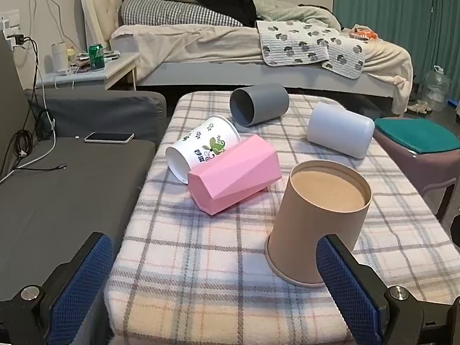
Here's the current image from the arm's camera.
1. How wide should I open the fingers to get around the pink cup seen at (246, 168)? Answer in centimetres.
5.5 centimetres.
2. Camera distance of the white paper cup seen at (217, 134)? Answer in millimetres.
347 millimetres.
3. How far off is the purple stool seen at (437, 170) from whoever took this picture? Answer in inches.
20.5 inches.
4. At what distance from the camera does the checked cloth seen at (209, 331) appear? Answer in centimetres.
18.7 centimetres.
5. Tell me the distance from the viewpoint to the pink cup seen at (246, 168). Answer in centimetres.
29.5 centimetres.
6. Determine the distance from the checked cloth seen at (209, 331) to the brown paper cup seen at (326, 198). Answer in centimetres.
14.0 centimetres.
